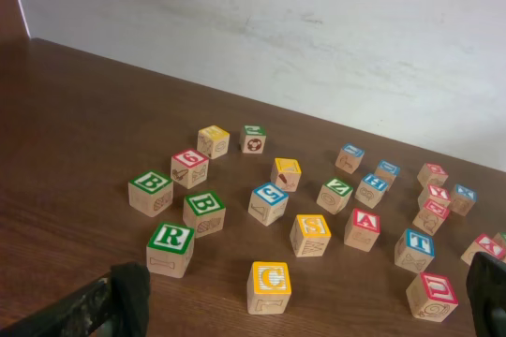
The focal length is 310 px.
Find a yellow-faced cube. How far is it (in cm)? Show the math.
Position in the image: (268, 282)
Edge pixels: (269, 262), (269, 314)
Span in pixels = 314 - 262 = 52 px
True span ≈ 4.1 cm
Depth = focal length × true span / span in pixels = 310 × 4.1 / 52 = 24.4 cm
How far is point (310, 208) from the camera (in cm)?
37.7
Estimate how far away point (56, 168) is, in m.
0.321
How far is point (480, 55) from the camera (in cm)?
52.2
